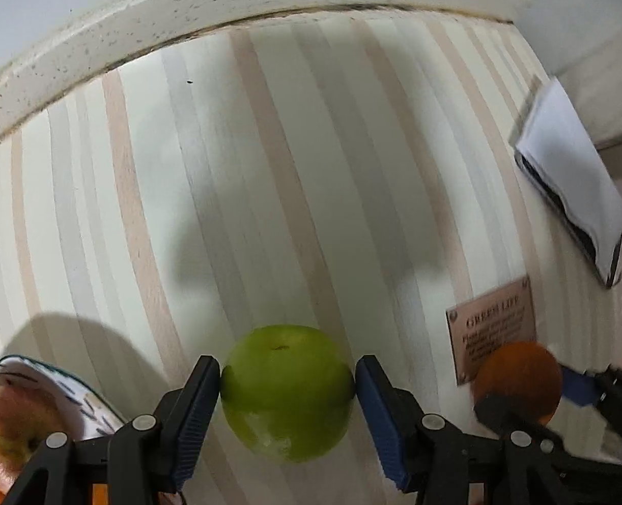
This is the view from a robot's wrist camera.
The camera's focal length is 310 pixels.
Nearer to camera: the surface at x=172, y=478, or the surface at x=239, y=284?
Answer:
surface at x=172, y=478
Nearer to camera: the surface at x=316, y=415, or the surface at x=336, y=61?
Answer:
surface at x=316, y=415
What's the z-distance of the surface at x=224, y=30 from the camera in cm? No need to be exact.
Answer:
15
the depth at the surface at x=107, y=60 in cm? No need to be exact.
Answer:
14
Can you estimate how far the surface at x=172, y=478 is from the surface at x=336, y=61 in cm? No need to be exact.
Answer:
21
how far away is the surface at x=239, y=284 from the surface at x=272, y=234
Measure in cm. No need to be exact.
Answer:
3
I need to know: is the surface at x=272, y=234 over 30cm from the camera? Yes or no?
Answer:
No
